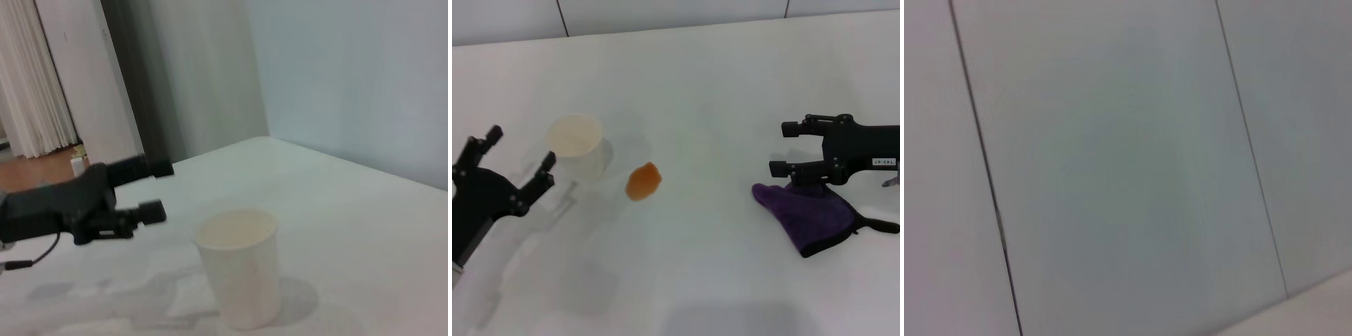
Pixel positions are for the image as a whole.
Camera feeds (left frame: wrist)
how long is the thing, the cup at column 240, row 269

9.7 cm

How wide does the hand have to open to take the cup at column 240, row 269?

5.8 cm

For this image, determine the depth of the cup at column 240, row 269.

40.3 cm

